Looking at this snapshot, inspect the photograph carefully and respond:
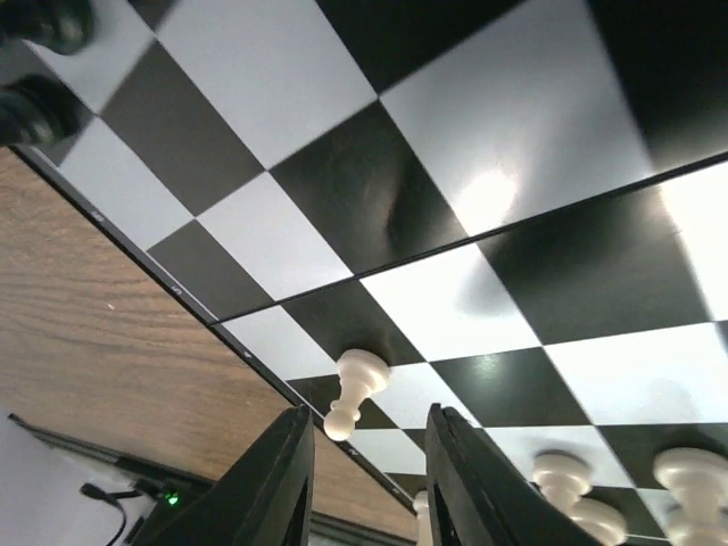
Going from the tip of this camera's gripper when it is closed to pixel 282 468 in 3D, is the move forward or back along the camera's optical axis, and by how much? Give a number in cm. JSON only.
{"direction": "back", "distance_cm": 2.4}

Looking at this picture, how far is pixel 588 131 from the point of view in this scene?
0.215 feet

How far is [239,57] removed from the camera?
0.078 m

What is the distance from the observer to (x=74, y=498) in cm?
62.2

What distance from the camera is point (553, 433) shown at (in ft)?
0.397

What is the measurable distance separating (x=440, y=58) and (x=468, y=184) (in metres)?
0.022

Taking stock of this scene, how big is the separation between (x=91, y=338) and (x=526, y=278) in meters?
0.251

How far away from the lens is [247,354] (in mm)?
157

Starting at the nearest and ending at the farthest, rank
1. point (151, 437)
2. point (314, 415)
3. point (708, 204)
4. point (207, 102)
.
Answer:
point (708, 204)
point (207, 102)
point (314, 415)
point (151, 437)

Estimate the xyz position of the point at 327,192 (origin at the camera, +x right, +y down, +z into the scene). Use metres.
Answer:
(-0.007, -0.017, 0.092)

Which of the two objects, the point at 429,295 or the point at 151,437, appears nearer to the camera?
the point at 429,295

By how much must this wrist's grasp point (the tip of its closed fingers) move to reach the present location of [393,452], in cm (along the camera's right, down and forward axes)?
(1.0, 3.4, 7.4)

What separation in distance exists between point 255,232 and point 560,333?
74 mm

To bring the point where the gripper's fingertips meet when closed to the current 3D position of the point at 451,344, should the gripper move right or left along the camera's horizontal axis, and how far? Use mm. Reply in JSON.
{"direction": "right", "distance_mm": 21}

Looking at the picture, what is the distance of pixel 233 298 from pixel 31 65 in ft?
0.244

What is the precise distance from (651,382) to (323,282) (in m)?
0.078

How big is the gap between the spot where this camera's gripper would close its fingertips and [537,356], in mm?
43

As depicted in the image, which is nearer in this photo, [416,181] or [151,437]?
[416,181]

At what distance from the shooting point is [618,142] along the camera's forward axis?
65 mm

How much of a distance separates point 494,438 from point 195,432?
23.6 cm

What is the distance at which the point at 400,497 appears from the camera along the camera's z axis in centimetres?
20.0

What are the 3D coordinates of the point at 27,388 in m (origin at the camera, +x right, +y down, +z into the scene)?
(-0.302, 0.104, 0.397)

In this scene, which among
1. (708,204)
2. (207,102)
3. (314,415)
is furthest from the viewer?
(314,415)

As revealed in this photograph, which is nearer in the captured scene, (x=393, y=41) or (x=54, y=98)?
(x=393, y=41)

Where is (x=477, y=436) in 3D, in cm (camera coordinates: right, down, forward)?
(2.0, 2.8, 7.7)

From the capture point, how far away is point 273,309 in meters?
0.131

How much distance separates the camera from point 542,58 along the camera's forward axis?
2.42 inches
